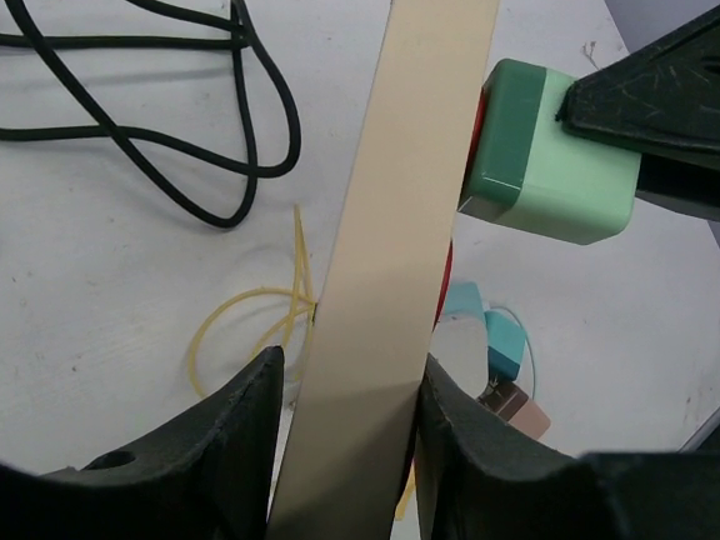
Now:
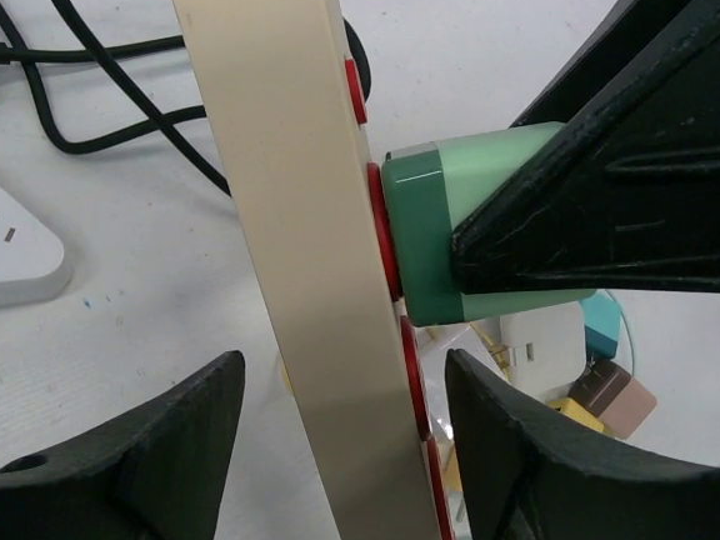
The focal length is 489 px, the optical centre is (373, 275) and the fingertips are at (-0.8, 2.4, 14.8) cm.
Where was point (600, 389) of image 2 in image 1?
[499, 408]
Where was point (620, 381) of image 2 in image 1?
[517, 402]
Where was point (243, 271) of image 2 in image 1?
[160, 266]
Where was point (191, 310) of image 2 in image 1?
[102, 299]
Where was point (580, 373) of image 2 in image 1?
[481, 391]
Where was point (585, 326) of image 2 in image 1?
[490, 349]
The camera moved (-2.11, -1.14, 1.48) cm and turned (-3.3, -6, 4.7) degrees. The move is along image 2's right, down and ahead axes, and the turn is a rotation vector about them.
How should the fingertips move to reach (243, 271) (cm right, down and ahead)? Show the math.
In image 1: (160, 266)
Lens distortion: small
Corrected for the turn = (160, 266) rotated by (3.3, 6, -4.7) degrees = (217, 253)
Disparity in x = 217 - 243 = -26 px
Pixels from centre = 217 - 373 = -156 px
Depth = (focal length · move right - pixels from centre · move ahead) / disparity = (489 · (-2.11) - (-156) · 1.48) / (-26) = (-1031.79 - (-230.88)) / (-26) = -800.91 / (-26) = 30.8 cm
Right of the camera = (x - centre x) · depth / focal length = (243 - 373) · 30.8 / 489 = -8.2 cm
Down from the camera = (y - centre y) · depth / focal length = (271 - 275) · 30.8 / 489 = -0.3 cm
From the fingertips = (right, down, depth) - fingertips = (-8.2, -0.3, 30.8) - (-0.8, 2.4, 14.8) = (-7.4, -2.7, 16.0) cm
Between the fingers? no
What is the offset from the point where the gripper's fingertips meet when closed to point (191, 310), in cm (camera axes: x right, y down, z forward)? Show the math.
In image 1: (102, 299)
Lens distortion: small, but the shift is too small to rely on once the turn is undone
Depth by eye ≈ 28.2 cm
Right of the camera = (x - centre x) · depth / focal length = (191 - 373) · 28.2 / 489 = -10.5 cm
Down from the camera = (y - centre y) · depth / focal length = (310 - 275) · 28.2 / 489 = 2.0 cm
From the fingertips = (right, down, depth) - fingertips = (-10.5, 2.0, 28.2) - (-0.8, 2.4, 14.8) = (-9.7, -0.4, 13.4) cm
Between the fingers? no
